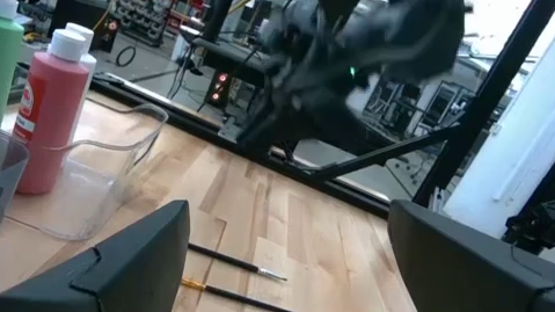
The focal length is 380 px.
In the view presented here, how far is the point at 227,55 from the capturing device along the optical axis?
3.589 feet

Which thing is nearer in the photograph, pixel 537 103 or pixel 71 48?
pixel 71 48

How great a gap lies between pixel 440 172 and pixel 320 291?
0.447 metres

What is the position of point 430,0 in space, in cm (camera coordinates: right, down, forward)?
(12.3, -12.6, 30.6)

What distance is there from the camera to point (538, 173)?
3511mm

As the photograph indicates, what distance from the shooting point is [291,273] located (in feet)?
1.472

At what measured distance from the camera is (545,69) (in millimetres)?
3400

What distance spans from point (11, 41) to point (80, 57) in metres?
0.097

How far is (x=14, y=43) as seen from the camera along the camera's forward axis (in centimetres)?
37.8

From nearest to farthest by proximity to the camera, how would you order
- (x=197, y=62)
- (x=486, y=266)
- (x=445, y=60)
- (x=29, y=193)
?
1. (x=486, y=266)
2. (x=445, y=60)
3. (x=29, y=193)
4. (x=197, y=62)

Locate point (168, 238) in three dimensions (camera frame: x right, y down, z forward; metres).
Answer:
(-0.025, 0.019, 0.086)

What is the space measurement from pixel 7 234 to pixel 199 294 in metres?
0.172

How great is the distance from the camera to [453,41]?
1.025 feet

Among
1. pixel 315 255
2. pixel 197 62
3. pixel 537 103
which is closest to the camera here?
pixel 315 255

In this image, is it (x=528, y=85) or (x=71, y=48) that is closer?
(x=71, y=48)

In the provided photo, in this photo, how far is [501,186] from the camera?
354.3 centimetres

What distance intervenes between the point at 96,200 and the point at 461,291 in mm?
402

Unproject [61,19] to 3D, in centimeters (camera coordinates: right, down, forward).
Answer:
(-210.3, -133.2, 350.2)

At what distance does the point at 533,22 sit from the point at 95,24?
377.1cm

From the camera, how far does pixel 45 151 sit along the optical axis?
35.0 centimetres

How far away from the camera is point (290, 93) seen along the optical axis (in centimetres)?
37.4

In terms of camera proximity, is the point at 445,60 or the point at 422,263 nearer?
the point at 422,263

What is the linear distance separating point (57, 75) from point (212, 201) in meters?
0.268
